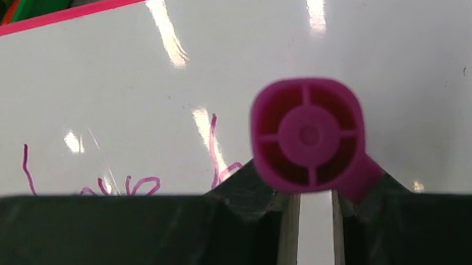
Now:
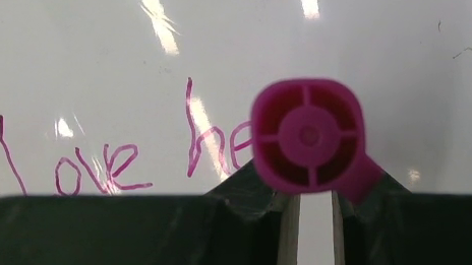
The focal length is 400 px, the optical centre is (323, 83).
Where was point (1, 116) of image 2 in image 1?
[25, 145]
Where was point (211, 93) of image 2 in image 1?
[233, 130]
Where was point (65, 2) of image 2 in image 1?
[90, 37]
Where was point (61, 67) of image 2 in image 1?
[85, 99]
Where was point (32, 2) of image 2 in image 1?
[57, 36]
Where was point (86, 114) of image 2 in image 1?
[109, 146]
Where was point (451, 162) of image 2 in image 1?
hidden
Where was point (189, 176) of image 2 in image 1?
hidden
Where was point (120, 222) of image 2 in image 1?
on the gripper
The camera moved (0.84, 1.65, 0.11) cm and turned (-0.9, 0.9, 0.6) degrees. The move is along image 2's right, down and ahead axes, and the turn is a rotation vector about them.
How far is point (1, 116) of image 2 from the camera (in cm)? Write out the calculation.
Match in image 1: (25, 145)
Lens distortion: too large to triangulate
Depth by eye: about 24.5 cm
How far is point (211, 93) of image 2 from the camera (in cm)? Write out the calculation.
Match in image 1: (233, 130)
Lens distortion: small
Corrected for the turn = (233, 130) rotated by (0.9, -0.9, -0.6) degrees = (227, 125)
Shift in y = 125 - 93 = 32 px
Pixels from centre = 125 - 83 = 42 px
Depth = (focal length * move down - pixels from centre * move ahead) / shift = (400 * 1.65 - 42 * 0.11) / 32 = (660 - 4.62) / 32 = 655.38 / 32 = 20.5 cm
